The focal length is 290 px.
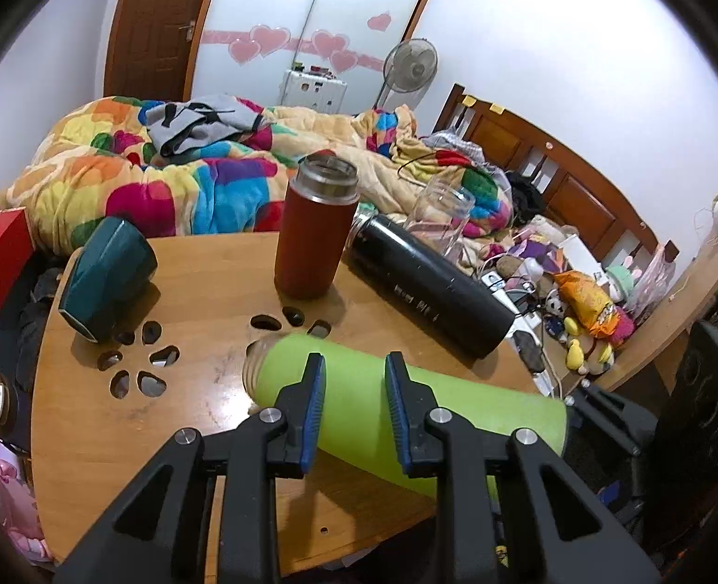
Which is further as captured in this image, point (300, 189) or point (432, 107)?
point (432, 107)

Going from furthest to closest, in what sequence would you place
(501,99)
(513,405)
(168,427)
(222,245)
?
1. (501,99)
2. (222,245)
3. (168,427)
4. (513,405)

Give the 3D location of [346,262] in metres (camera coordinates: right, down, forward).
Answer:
(-0.015, -0.035, 0.340)

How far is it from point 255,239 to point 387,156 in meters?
0.737

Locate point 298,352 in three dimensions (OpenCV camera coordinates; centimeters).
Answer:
(-3.2, 3.2, 14.8)

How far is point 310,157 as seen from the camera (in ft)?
0.684

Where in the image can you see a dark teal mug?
[105, 277]

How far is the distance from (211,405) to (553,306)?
3.047ft

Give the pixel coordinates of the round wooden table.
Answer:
(124, 431)

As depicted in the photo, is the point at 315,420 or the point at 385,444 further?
the point at 385,444

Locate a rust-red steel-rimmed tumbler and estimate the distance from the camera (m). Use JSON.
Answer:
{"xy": [311, 232], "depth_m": 0.223}

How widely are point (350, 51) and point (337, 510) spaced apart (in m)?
2.416

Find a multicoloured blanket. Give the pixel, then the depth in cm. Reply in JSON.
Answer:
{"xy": [172, 184], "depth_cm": 39.4}

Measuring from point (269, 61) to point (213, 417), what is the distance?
2.202 meters

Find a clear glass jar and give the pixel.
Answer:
(442, 223)

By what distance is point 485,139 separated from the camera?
1.287 m

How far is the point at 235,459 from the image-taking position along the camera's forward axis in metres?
0.059

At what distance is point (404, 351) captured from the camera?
272 millimetres

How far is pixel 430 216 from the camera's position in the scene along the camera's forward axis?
318 mm

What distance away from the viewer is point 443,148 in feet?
2.672

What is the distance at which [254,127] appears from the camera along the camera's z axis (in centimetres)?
63.9

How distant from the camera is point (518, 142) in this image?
1.125m

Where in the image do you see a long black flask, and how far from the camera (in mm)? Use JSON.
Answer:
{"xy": [426, 291], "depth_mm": 288}
